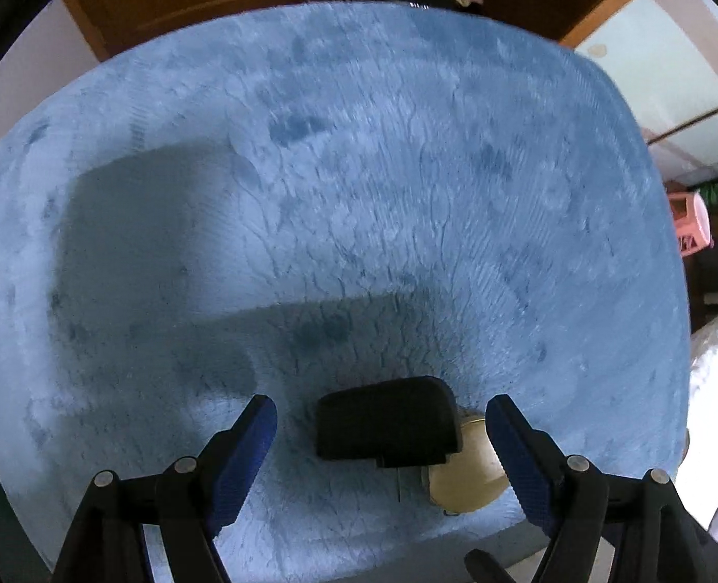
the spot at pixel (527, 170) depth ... 0.159 metres
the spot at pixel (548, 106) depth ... 0.169 metres
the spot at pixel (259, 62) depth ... 0.143 metres
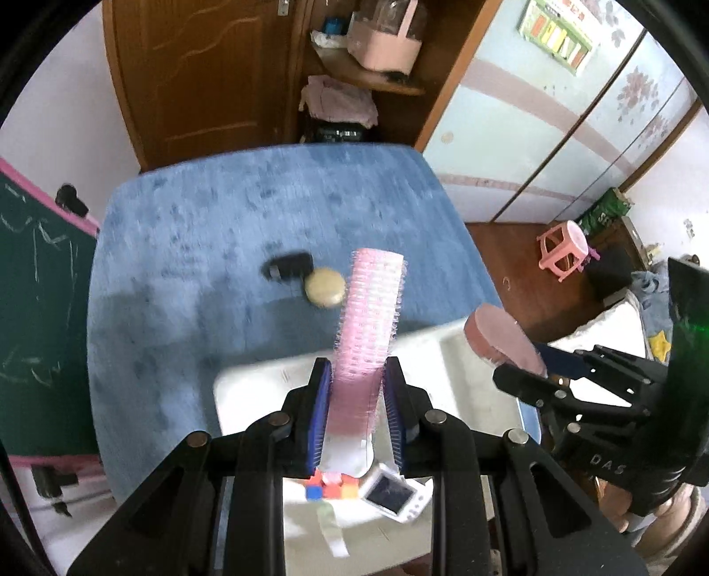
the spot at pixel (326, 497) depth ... 0.214 metres
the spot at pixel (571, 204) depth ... 1.434 metres
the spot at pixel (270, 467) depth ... 0.056 metres
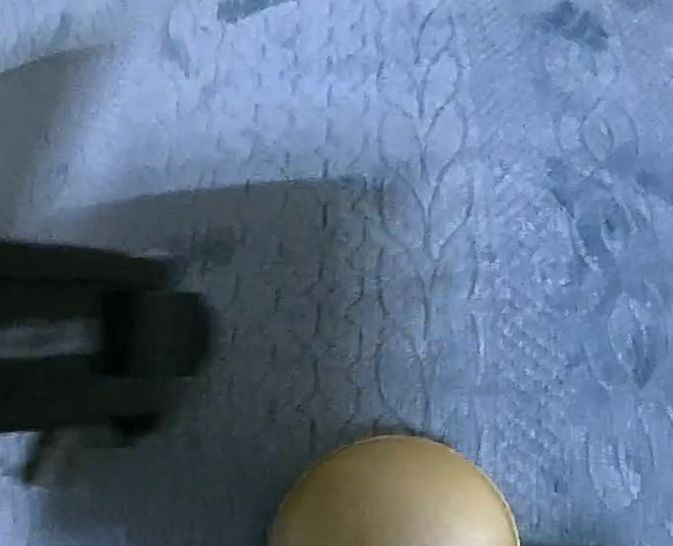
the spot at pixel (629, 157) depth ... 0.146 metres
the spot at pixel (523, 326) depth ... 0.134 metres
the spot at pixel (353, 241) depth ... 0.153 metres
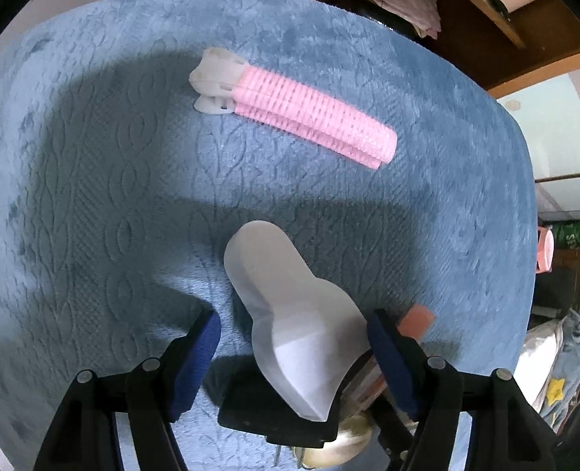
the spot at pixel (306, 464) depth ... 0.110 metres
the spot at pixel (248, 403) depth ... 0.096 metres
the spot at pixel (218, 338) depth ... 0.109 metres
